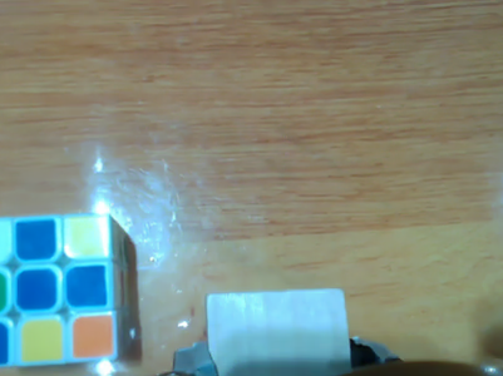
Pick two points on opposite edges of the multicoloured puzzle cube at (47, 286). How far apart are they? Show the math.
True size ~ 5.4 cm
Edge pixels: (45, 216), (51, 363)
Size in the image = sqrt((51 - 45)**2 + (363 - 216)**2) = 147 px
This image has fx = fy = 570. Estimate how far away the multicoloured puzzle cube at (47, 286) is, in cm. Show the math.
Distance = focal length * true size / size in the image = 570 * 5.4 / 147 = 20.9 cm
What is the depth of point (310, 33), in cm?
28.3
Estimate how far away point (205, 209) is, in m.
0.271
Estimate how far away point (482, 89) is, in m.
0.277
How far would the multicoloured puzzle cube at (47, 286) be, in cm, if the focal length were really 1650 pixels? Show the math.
Distance = focal length * true size / size in the image = 1650 * 5.4 / 147 = 60.6 cm
